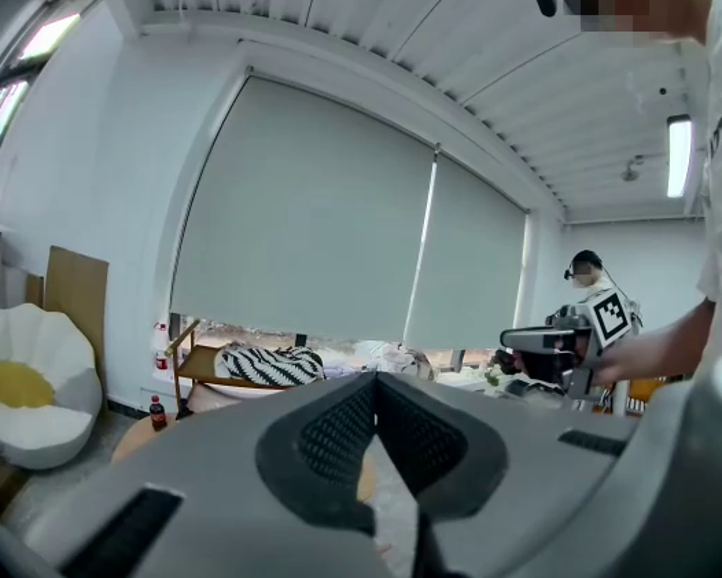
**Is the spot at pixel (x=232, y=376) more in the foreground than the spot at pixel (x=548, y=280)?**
yes

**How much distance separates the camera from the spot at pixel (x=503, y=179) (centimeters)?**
approximately 185 cm

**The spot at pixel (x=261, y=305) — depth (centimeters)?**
approximately 129 cm

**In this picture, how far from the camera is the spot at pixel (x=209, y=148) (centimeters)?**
approximately 104 cm

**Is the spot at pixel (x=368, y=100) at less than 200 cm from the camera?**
yes

